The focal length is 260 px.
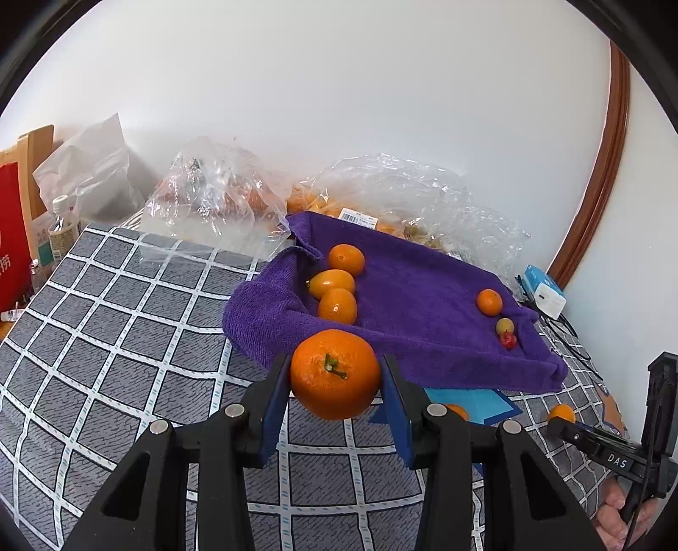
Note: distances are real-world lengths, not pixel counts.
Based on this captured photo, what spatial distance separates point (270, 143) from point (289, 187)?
14.4cm

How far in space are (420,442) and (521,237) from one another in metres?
0.508

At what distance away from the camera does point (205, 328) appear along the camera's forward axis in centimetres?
17.8

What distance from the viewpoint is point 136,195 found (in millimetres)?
364

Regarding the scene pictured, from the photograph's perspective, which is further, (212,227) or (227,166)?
(227,166)

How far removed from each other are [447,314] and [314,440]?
0.729 feet

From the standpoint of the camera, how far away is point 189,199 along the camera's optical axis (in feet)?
0.835

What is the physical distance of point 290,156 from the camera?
419 mm

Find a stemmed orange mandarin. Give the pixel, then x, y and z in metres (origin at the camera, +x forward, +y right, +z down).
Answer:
(335, 375), at (0.100, 0.000, 0.032)

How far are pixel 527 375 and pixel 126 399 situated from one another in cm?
35.0

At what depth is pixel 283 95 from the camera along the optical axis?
35.4 centimetres

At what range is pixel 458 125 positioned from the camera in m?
0.387

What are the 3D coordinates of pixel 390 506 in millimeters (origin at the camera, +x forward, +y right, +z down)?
(112, 33, 124)

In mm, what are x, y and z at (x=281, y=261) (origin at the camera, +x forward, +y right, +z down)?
(213, -44, -27)

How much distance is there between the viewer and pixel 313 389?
3.92 inches

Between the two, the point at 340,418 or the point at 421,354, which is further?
the point at 421,354

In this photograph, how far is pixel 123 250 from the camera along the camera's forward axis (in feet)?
0.635

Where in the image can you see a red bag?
[13,250]

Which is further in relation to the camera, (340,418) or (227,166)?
(227,166)

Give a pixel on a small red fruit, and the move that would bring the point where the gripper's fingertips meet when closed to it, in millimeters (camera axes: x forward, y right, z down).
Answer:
(509, 340), offset (133, 214, 22)

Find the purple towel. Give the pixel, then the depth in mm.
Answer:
(415, 305), 286 mm
